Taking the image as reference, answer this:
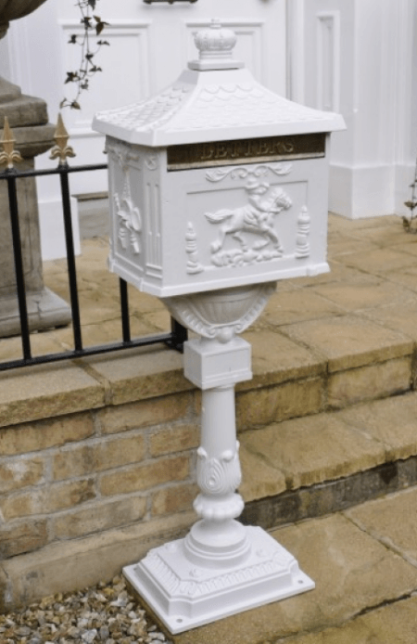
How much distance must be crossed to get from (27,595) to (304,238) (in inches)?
49.5

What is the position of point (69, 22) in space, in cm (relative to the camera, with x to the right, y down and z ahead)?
(-65, -139, 450)

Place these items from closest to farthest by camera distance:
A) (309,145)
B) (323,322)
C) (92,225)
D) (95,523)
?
(309,145) < (95,523) < (323,322) < (92,225)

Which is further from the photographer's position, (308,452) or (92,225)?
(92,225)

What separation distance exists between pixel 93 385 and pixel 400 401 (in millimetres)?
1167

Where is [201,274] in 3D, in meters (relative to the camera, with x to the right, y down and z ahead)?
(-0.02, -0.11, 2.18)

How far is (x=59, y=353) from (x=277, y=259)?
2.87 ft

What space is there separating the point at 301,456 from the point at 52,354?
82 centimetres

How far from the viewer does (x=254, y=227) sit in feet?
7.20

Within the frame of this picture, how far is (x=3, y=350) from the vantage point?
10.4ft

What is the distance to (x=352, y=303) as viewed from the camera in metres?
3.75

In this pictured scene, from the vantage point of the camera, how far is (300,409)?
3133 millimetres

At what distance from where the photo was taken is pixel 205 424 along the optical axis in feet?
8.15

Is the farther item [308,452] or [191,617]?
[308,452]

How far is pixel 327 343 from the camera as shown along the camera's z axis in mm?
3254

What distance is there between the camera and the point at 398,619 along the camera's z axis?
8.28ft

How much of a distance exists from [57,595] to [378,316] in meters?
1.57

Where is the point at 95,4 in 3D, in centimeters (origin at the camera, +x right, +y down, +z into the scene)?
(-50, -142, 432)

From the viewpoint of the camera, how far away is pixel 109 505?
2770 mm

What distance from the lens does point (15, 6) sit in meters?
3.00

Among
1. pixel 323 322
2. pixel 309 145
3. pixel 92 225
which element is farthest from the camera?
pixel 92 225

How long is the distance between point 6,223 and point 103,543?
1.13m
